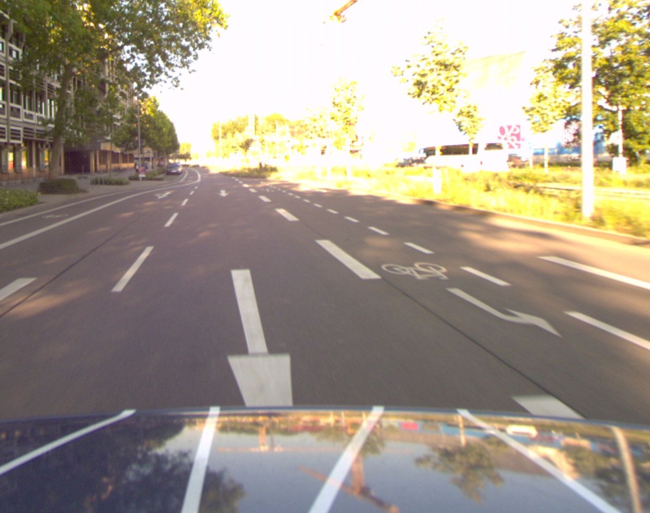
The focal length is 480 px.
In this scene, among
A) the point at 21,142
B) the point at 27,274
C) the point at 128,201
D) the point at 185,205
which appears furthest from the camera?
the point at 21,142

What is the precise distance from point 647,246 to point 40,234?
467 inches

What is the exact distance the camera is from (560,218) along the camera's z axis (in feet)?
38.0

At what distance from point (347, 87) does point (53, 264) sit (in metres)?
21.0

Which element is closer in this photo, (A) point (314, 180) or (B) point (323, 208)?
(B) point (323, 208)

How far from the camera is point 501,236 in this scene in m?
10.2

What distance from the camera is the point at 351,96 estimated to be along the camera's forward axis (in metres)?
25.7

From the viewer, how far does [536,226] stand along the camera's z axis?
10759 mm

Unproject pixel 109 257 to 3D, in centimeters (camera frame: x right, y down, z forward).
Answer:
(-393, 8, 826)

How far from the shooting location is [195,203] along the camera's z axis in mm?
18401

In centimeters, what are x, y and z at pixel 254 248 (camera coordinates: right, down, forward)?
(-138, -14, 903)

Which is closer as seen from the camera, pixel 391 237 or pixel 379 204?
pixel 391 237

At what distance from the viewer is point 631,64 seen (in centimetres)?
3828

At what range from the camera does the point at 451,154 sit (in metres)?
53.4

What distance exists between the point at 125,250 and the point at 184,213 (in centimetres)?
622

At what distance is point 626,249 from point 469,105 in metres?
29.4

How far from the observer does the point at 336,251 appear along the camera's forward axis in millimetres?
8831

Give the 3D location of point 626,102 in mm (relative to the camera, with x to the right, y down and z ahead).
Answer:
(21158, -11592, 39637)

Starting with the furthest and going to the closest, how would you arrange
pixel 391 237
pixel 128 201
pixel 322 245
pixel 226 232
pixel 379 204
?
1. pixel 128 201
2. pixel 379 204
3. pixel 226 232
4. pixel 391 237
5. pixel 322 245

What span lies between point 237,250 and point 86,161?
54978mm

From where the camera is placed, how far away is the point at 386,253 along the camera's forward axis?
8.62 m

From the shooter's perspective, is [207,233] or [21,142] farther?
[21,142]

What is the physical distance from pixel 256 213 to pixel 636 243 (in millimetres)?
8848
